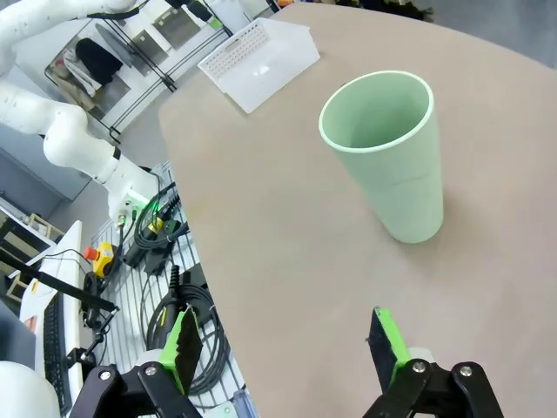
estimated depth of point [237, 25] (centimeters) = 335.8
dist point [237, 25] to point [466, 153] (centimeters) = 388.7
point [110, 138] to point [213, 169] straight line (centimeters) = 364.0
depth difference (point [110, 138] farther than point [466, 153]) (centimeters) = 315.3
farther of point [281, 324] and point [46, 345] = point [46, 345]
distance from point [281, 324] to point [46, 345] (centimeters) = 85.8
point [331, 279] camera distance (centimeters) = 33.9
